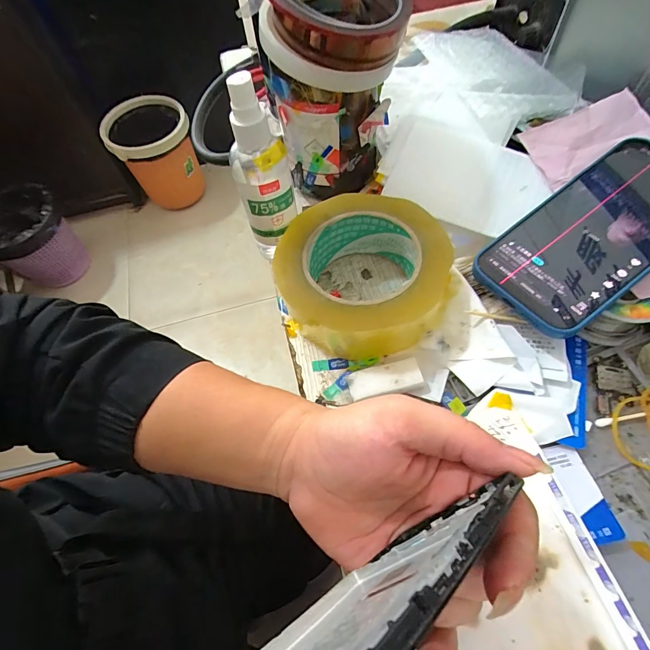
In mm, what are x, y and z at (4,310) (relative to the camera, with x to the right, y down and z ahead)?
(-196, -9, 222)

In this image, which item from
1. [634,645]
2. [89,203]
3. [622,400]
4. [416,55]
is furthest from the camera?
[89,203]

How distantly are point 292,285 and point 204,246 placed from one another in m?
1.173

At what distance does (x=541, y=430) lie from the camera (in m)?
0.225

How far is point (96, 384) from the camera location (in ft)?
0.692

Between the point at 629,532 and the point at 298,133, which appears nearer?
the point at 629,532

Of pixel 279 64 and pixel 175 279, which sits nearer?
pixel 279 64

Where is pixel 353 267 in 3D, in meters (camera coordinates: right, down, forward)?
(0.025, -0.049, 0.310)

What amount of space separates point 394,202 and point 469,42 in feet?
0.741

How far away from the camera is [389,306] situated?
0.766 feet

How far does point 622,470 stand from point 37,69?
1.507 meters

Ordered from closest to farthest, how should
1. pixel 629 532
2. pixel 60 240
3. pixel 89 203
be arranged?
pixel 629 532
pixel 60 240
pixel 89 203

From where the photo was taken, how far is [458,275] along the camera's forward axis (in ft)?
0.879

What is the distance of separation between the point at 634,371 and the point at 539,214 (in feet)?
0.409

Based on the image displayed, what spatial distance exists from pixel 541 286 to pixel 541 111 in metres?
0.158

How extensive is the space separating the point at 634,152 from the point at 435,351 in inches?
8.29

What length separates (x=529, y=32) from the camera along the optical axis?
0.380 m

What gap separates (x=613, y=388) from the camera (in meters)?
0.240

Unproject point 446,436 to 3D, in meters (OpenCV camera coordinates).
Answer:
(0.054, 0.049, 0.162)

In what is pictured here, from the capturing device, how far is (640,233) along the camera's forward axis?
9.46 inches

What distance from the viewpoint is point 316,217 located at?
27.9 centimetres

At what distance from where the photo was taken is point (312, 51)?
0.753 feet

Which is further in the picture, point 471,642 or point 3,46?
point 3,46
